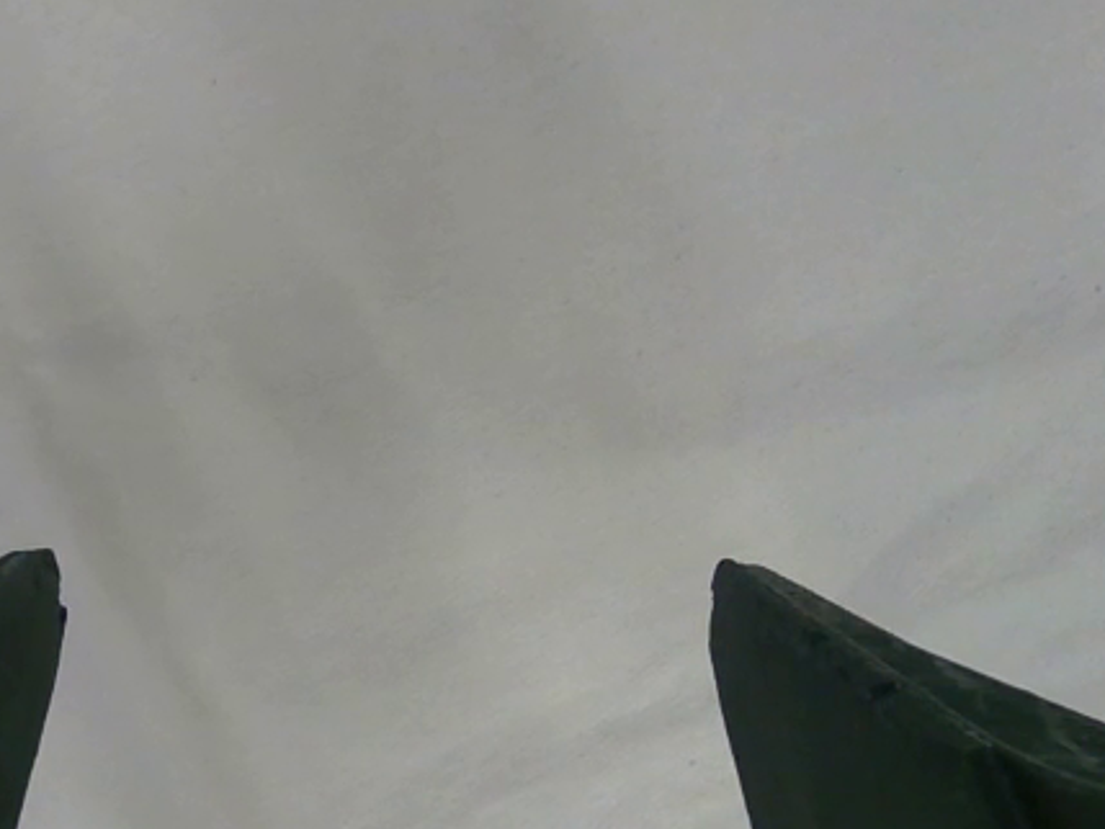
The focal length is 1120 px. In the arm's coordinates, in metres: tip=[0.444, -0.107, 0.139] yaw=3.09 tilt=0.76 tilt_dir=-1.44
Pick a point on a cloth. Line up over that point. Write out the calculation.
Cloth: at (405, 230)
Where the gripper would land: (473, 465)
Error right in the picture ≈ -0.016 m
Error up in the picture ≈ 0.055 m
Picture right, in the arm's axes = (cos(yaw), sin(yaw)) = (cos(3.09), sin(3.09)) = (-0.999, 0.052)
Picture up, in the arm's axes = (-sin(yaw), cos(yaw)) = (-0.052, -0.999)
Move = error right * picture right + error up * picture up = -0.016 * (-0.999, 0.052) + 0.055 * (-0.052, -0.999) = (0.013, -0.056) m
Target = tip + move = (0.444, -0.107) + (0.013, -0.056) = (0.457, -0.163) m
Distance to move = sqrt(0.013^2 + (-0.056)^2) = 0.057 m
Lined up before moving (within 0.02 m)? 0.057 >= 0.02, so no
